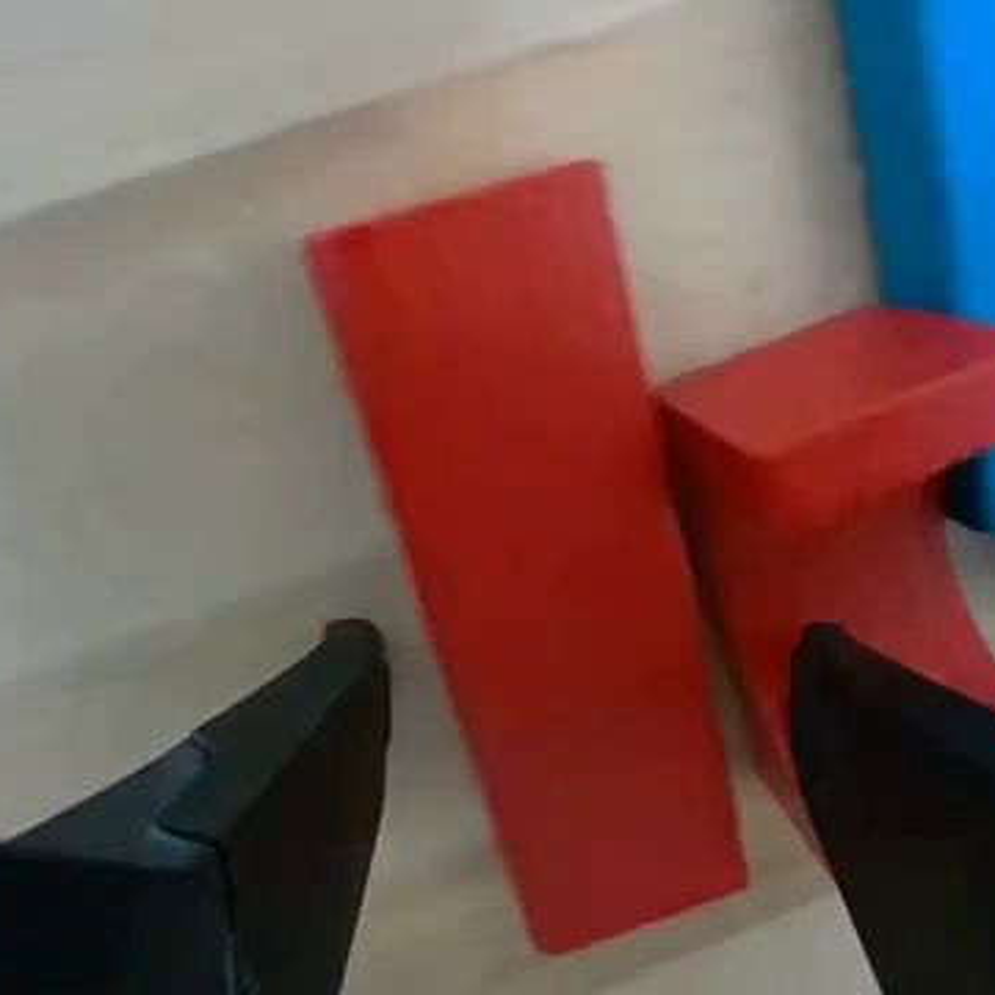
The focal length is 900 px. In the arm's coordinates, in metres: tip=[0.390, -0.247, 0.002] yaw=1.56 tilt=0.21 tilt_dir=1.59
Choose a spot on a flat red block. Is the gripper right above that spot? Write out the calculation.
Flat red block: pixel (518, 526)
Where the gripper would land: (593, 662)
Gap right in the picture ~ -0.011 m
Gap up in the picture ~ 0.022 m
Picture right, in the arm's axes = (cos(yaw), sin(yaw)) = (cos(1.56), sin(1.56)) = (0.011, 1.000)
Picture up, in the arm's axes = (-sin(yaw), cos(yaw)) = (-1.000, 0.011)
Move = gap right * picture right + gap up * picture up = -0.011 * (0.011, 1.000) + 0.022 * (-1.000, 0.011) = (-0.022, -0.011) m
New position = tip + move = (0.390, -0.247) + (-0.022, -0.011) = (0.368, -0.258) m
Distance to move = sqrt((-0.022)**2 + (-0.011)**2) = 0.025 m
Lined up (within 0.02 m)? 0.025 >= 0.02, so no
